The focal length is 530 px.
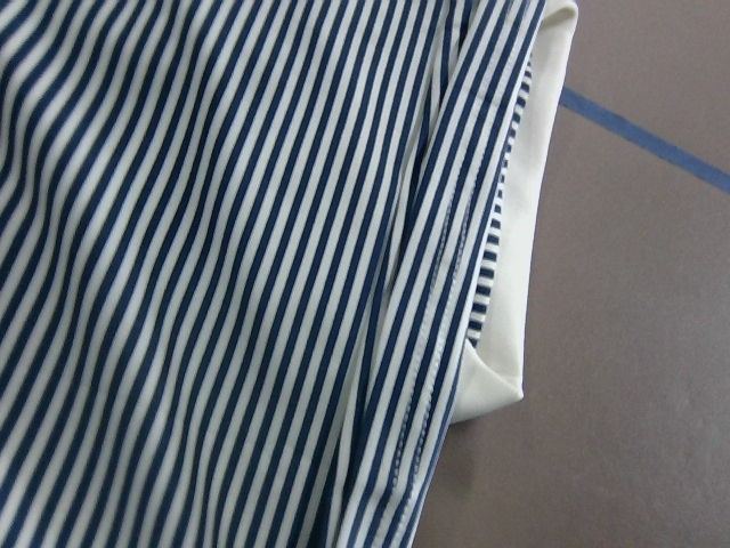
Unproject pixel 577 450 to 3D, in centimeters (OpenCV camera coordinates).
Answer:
(8.3, 7.0, 20.7)

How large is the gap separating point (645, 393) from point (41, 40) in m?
0.263

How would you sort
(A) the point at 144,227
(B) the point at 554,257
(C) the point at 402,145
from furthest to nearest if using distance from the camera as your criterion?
1. (B) the point at 554,257
2. (C) the point at 402,145
3. (A) the point at 144,227

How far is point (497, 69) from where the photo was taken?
21.1 cm

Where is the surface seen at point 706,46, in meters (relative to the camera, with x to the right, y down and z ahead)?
(0.180, -0.120, 0.278)

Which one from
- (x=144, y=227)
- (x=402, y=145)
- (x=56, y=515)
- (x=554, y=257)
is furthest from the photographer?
(x=554, y=257)

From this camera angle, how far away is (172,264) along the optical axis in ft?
0.567

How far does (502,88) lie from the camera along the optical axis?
8.25 inches

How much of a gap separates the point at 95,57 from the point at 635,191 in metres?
0.228

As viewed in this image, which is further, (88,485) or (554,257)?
(554,257)

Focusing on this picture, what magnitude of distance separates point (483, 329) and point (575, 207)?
79 mm

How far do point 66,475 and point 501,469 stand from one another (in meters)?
0.144

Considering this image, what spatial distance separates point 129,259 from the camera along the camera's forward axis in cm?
16.8

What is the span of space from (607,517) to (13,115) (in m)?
0.255

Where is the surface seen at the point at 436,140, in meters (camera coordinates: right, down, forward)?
(0.027, -0.050, 0.201)

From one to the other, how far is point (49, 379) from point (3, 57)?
0.105 m

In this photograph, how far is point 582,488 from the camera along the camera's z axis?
204mm

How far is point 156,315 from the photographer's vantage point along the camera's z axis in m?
0.168

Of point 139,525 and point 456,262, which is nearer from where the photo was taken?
point 139,525

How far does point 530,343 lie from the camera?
0.210 m

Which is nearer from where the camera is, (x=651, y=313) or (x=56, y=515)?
(x=56, y=515)

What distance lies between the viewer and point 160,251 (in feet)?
0.565

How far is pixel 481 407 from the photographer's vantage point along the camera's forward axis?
0.185 m
